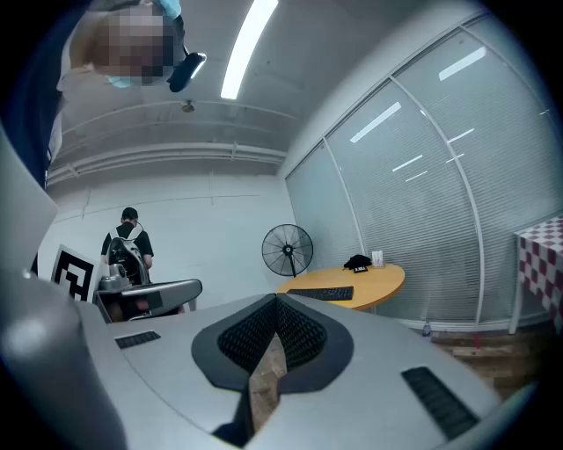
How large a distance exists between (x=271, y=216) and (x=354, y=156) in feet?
5.210

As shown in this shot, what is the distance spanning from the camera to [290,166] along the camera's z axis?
7.347ft

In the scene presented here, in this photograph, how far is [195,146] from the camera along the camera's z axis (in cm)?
150.3

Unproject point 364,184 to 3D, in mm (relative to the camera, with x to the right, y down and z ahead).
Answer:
(859, -442, 1214)

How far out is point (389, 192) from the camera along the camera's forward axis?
1.012 m

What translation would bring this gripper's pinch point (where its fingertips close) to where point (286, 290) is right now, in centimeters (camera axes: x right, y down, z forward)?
(4.3, 43.7, 85.8)

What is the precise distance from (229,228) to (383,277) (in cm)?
198.3

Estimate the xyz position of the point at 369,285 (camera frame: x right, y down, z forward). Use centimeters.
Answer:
(51.8, 34.7, 66.9)

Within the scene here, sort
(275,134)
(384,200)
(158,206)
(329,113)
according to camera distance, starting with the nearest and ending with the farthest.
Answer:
1. (384,200)
2. (329,113)
3. (158,206)
4. (275,134)

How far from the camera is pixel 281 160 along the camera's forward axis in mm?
2397

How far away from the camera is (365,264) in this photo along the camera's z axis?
3.550 feet

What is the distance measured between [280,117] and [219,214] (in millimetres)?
2198

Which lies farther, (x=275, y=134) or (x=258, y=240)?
(x=275, y=134)

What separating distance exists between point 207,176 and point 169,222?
992mm

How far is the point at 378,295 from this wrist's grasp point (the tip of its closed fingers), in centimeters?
68.4

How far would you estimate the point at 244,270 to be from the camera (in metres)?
1.938

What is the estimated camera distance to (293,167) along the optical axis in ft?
7.121

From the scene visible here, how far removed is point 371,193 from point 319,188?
0.732m

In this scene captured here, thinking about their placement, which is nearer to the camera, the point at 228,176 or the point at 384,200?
the point at 384,200

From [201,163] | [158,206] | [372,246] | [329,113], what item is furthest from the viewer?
[201,163]

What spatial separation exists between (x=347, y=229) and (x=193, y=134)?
9.814ft

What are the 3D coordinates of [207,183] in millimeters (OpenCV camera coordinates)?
(-1254, -735, 2017)

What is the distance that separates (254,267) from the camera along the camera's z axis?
2006 mm

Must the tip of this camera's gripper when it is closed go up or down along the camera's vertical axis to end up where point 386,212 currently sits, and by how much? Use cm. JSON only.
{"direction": "up", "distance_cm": 19.0}

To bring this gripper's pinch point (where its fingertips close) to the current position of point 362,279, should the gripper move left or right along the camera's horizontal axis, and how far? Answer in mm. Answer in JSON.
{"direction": "right", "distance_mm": 564}

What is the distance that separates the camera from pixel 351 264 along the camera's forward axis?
1.163 metres

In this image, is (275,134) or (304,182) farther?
(275,134)
